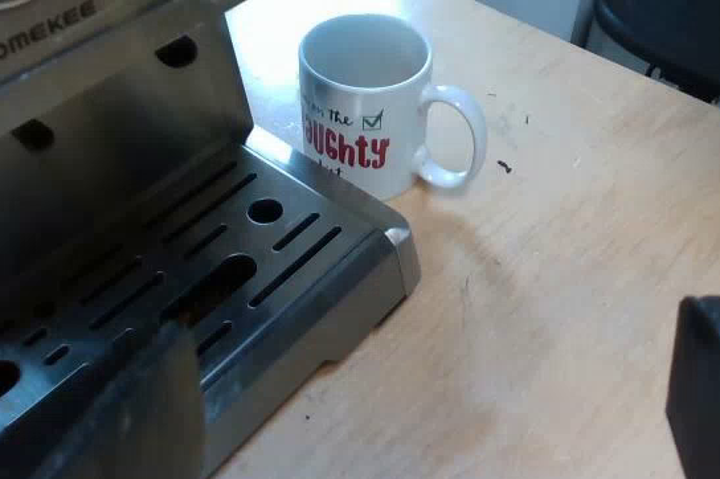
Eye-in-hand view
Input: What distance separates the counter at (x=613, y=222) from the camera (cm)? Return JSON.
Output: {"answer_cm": 52.2}
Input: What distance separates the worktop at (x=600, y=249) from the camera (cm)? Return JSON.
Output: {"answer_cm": 50.5}
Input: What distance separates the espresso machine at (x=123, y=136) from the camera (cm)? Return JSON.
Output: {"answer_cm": 40.2}
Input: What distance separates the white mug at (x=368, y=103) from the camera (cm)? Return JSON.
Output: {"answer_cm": 45.6}
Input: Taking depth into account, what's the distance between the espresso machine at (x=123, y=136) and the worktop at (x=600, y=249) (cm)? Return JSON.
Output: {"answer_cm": 28.9}
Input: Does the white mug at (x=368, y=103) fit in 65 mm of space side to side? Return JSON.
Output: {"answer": false}
